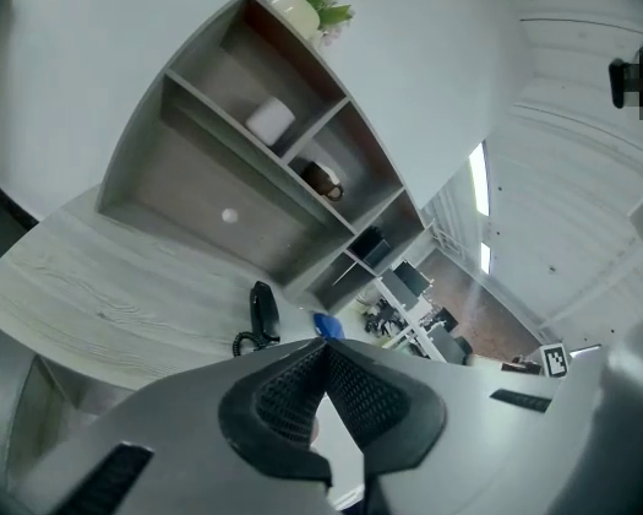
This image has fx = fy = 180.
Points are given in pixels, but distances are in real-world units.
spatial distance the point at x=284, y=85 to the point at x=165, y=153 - 356 mm
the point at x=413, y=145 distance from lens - 596 mm
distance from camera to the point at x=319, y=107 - 417 mm
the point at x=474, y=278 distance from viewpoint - 3769 mm
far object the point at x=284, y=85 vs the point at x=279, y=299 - The point at x=279, y=299
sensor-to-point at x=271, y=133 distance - 349 mm
